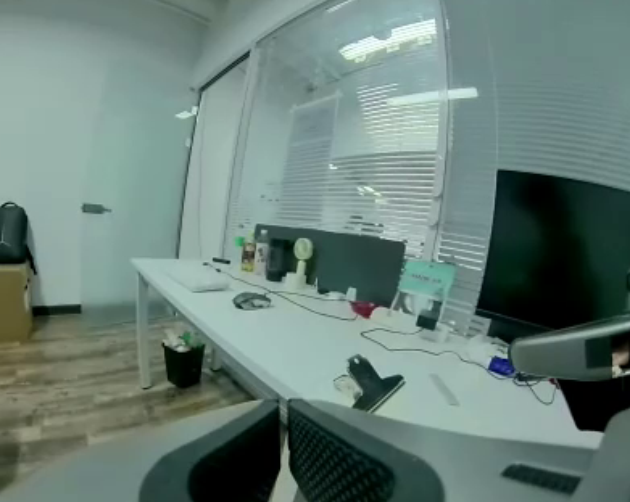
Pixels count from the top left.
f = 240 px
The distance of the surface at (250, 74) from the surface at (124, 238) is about 1.69 m.
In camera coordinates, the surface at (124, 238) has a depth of 1.76 m.
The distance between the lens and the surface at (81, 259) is 1.45 m.
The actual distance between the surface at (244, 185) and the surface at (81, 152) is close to 1.72 m.
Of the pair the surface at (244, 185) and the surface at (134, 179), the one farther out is the surface at (134, 179).
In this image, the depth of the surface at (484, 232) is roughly 0.69 m.
